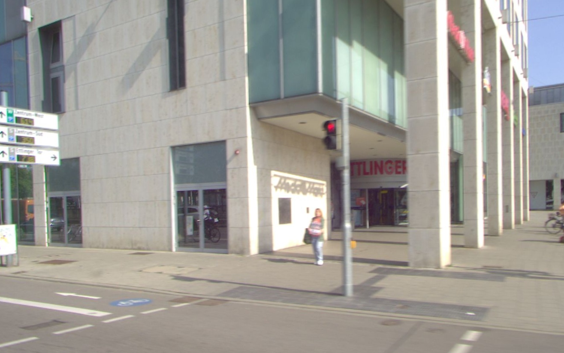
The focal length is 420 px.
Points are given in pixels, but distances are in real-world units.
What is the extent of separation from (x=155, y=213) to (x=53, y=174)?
6.31 metres

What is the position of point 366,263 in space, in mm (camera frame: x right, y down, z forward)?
(2331, 2319, 11392)

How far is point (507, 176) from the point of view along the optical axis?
22885mm

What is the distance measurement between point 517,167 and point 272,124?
20.4 meters

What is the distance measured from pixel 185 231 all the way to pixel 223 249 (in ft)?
12.7

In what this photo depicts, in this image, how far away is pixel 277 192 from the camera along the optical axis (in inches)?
583

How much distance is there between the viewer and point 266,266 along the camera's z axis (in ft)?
37.5

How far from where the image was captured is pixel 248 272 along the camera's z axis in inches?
422

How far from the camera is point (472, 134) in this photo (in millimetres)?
14617

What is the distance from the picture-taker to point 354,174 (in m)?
26.2

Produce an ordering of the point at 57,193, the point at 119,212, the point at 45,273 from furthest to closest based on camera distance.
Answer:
the point at 57,193 → the point at 119,212 → the point at 45,273

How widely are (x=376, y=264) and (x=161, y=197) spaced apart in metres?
8.11

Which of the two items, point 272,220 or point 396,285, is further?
point 272,220

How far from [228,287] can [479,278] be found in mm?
5481

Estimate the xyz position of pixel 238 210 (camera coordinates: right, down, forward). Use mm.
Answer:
(-1379, 1055, 13477)

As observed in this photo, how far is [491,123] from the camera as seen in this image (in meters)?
18.9

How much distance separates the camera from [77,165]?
18.0 meters

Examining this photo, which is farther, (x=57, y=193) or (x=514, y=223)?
(x=514, y=223)

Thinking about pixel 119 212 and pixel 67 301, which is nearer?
pixel 67 301

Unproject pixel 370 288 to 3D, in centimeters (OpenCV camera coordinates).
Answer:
(178, 217, 827)

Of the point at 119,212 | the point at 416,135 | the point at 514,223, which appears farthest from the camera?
the point at 514,223

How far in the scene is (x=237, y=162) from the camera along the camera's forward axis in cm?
1355

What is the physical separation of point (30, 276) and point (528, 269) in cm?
1297
